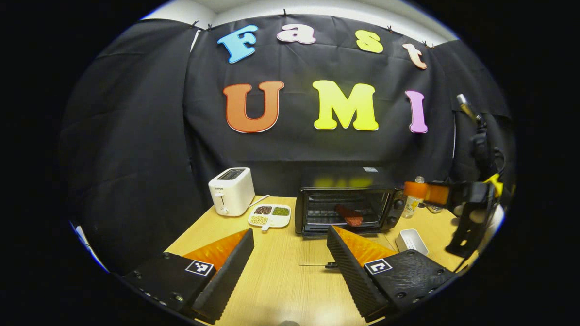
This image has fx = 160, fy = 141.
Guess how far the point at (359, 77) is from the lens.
~0.644 m

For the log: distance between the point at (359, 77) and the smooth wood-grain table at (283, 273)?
~0.983 m

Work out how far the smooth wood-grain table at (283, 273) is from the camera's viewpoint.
~0.300 m

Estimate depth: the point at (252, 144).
~0.744 m

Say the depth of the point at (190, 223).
~0.698 m

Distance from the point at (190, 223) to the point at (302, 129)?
~0.866 m

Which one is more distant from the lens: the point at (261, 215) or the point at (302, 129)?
the point at (302, 129)

